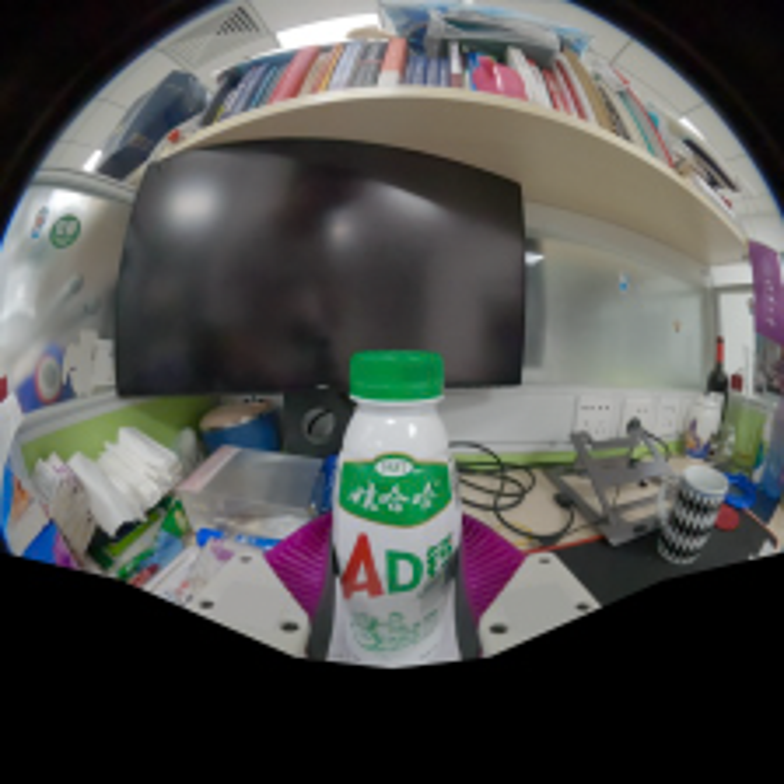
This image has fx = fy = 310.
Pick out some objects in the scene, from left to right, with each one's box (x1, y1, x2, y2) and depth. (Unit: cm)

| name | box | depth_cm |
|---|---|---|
| black monitor | [116, 140, 525, 396] | 29.6 |
| clear plastic box | [178, 448, 322, 539] | 29.1 |
| black speaker | [280, 388, 354, 458] | 47.4 |

